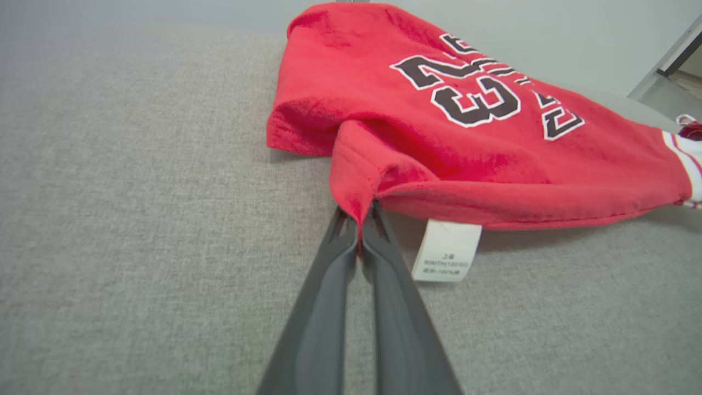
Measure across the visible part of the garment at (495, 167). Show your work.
Physical span ≈ 25.0 cm
Endpoints: (279, 70), (614, 221)
Apparent span = √((614 - 279)² + (221 - 70)²) = 367 px
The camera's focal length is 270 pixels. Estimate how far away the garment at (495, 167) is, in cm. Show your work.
Distance = focal length × physical span / apparent span = 270 × 25.0 / 367 = 18.4 cm
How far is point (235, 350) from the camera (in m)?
0.104
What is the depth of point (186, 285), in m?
0.114
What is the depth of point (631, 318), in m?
0.149
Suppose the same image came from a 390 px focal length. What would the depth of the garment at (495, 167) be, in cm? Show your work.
Distance = focal length × physical span / apparent span = 390 × 25.0 / 367 = 26.6 cm
